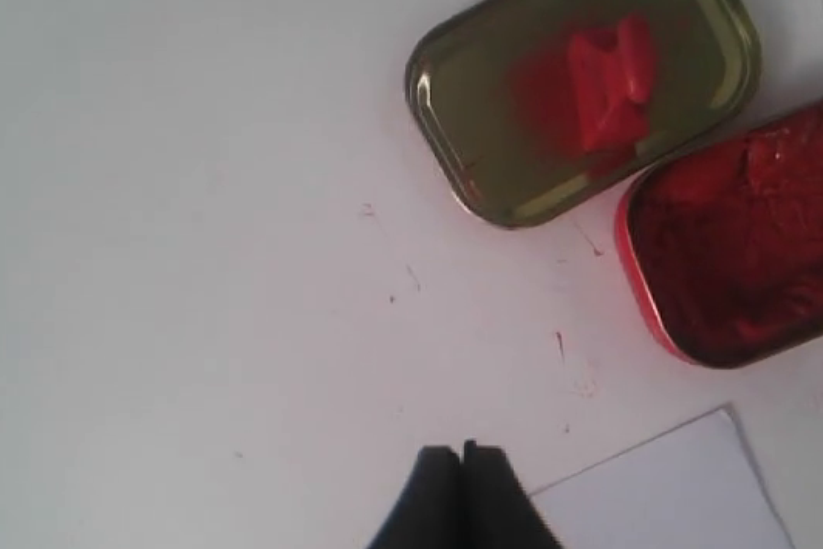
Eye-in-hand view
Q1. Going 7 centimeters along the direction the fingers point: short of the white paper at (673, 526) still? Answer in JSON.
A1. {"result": true}

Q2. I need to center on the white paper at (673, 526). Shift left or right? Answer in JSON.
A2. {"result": "right"}

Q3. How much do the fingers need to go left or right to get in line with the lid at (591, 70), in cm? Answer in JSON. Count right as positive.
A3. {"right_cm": 5.2}

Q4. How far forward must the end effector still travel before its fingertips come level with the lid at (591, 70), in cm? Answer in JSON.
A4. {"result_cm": 19.9}

